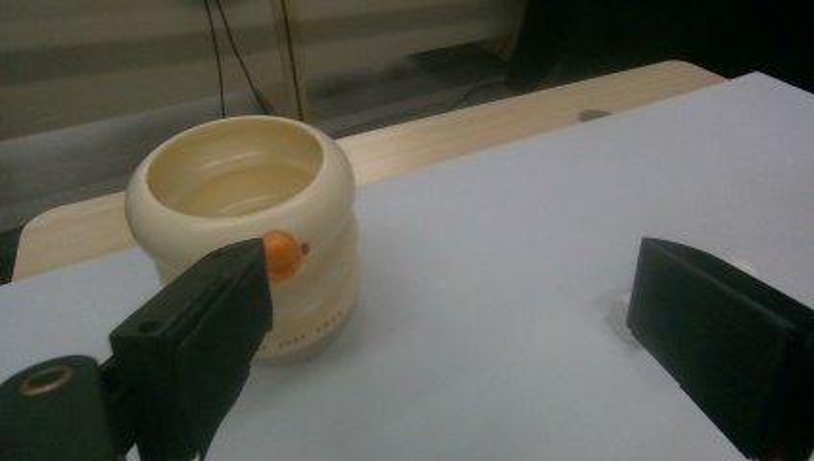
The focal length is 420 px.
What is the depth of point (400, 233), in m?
0.303
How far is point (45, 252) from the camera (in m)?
0.312
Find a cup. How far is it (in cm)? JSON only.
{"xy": [244, 225], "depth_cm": 16.7}
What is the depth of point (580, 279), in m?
0.279
